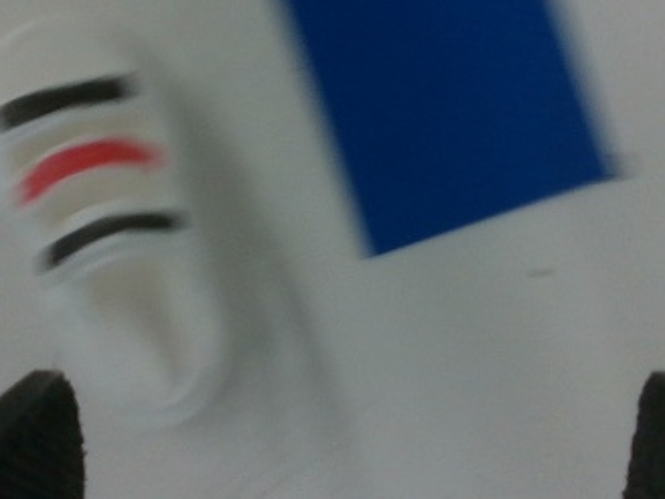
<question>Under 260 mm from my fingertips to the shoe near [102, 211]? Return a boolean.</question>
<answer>true</answer>
